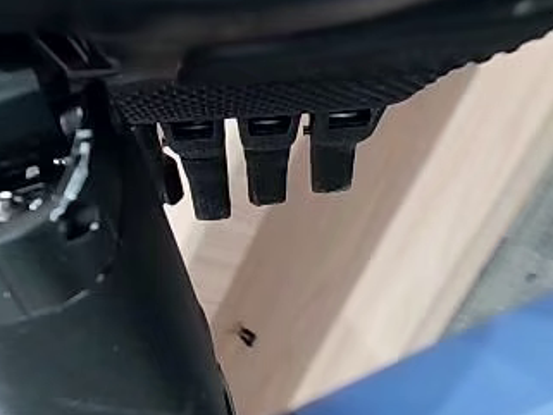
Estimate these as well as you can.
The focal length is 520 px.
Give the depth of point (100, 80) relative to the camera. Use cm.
About 6.4 centimeters.

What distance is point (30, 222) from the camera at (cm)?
About 5.4 centimeters.

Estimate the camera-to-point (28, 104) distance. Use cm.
About 5.7 centimeters.

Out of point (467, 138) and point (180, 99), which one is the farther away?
Point (467, 138).

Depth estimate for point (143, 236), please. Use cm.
About 6.5 centimeters.

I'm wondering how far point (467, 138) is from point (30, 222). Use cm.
About 52.5 centimeters.

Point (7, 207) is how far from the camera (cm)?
About 5.7 centimeters.

